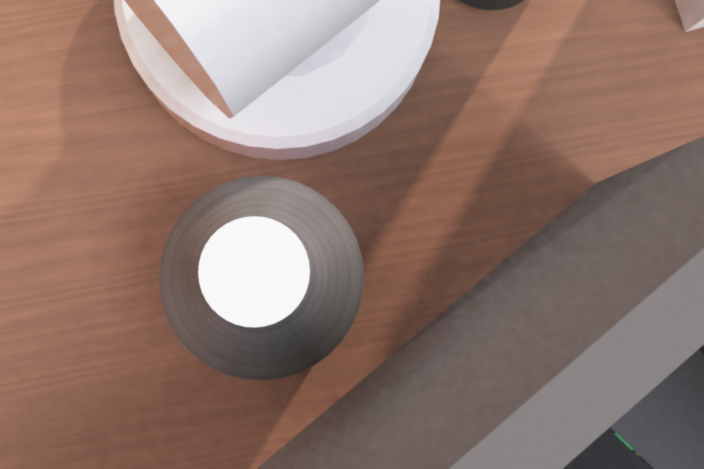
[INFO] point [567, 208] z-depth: 0.38 meters
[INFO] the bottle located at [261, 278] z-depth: 0.24 meters
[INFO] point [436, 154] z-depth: 0.39 meters
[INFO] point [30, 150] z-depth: 0.38 meters
